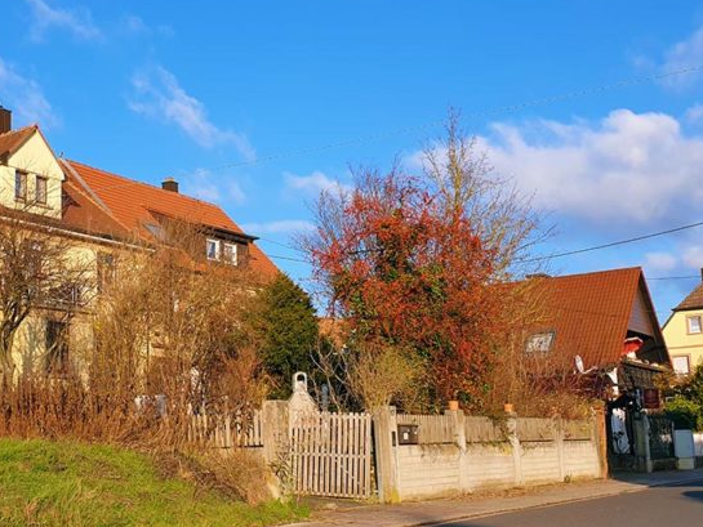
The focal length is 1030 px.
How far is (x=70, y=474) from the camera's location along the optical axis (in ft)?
49.2

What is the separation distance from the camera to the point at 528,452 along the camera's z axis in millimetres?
27666

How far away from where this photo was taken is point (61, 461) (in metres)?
15.5

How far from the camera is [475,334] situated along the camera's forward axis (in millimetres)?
25894

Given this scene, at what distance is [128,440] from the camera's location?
60.5 feet

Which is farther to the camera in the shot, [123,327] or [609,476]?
[609,476]

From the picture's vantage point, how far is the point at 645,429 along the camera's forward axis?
38.5m

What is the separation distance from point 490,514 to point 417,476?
242 centimetres

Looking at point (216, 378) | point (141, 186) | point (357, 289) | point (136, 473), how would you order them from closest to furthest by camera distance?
point (136, 473), point (216, 378), point (357, 289), point (141, 186)

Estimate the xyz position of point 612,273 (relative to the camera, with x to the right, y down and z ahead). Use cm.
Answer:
(1208, 49, 4951)

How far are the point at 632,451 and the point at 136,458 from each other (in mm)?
26434

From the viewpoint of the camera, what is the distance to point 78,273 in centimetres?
2559

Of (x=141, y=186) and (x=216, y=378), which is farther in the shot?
(x=141, y=186)

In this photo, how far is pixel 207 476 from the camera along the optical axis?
17.7 m

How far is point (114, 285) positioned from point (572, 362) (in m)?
24.1

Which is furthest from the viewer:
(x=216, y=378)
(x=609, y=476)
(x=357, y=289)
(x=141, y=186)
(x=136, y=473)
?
(x=141, y=186)

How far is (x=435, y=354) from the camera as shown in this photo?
25.7 m

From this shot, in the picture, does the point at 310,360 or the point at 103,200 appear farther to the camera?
the point at 103,200

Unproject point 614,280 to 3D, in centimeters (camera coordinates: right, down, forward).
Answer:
(1208, 78, 4904)

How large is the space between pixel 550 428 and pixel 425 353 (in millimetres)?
5603

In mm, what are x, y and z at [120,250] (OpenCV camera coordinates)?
(-5161, -288, 22701)

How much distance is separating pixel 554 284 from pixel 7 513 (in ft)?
117

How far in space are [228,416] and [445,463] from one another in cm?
574
